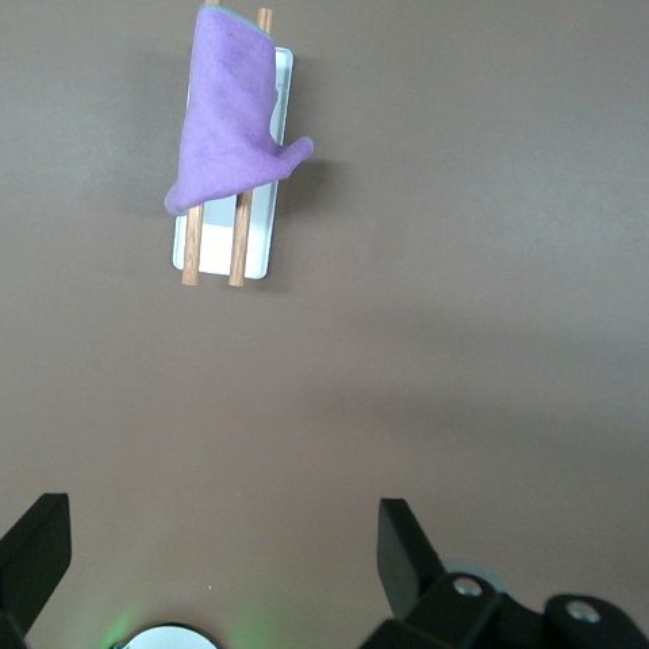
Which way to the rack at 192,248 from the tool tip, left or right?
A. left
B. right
A

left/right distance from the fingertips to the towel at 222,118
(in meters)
Left by 0.019 meters.

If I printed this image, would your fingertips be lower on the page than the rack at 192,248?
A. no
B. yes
B

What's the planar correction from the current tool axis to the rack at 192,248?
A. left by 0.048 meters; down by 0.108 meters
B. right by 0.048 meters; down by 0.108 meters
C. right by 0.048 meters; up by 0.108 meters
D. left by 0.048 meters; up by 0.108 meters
D

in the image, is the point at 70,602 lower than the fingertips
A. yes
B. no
A

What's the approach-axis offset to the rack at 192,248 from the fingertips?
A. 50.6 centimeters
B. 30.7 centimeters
B

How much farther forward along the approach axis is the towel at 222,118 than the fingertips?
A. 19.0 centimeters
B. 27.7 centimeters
B

